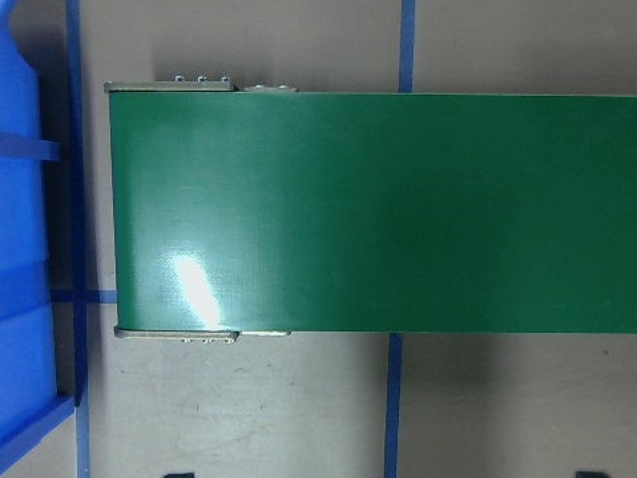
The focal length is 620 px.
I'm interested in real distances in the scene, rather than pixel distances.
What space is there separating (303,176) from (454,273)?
114 mm

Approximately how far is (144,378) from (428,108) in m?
0.291

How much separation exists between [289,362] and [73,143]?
0.228 m

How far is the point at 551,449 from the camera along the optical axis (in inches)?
18.38

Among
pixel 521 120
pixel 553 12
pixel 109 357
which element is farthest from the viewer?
pixel 109 357

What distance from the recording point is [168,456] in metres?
0.480

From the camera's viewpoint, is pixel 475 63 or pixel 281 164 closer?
pixel 281 164

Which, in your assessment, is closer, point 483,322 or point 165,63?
point 483,322

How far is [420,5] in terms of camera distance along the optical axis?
0.445 metres

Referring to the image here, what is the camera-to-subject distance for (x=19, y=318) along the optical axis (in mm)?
421

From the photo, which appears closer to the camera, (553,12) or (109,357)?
(553,12)

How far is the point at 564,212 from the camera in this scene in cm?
38.5

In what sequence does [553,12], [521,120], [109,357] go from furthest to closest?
[109,357], [553,12], [521,120]

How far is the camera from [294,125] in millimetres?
387

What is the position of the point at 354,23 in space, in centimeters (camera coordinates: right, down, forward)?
(2.6, -15.4, 44.8)

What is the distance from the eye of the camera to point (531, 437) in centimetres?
46.7

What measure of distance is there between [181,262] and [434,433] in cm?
23.4

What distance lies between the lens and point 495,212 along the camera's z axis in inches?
15.23

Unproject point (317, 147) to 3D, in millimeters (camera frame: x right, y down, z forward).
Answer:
(-1, -57, 388)

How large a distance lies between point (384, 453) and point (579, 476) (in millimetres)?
352

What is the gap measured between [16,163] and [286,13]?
8.29 inches

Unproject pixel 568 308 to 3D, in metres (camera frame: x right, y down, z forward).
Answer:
(0.161, 0.044, 0.389)

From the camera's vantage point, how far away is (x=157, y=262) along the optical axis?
39.8 cm
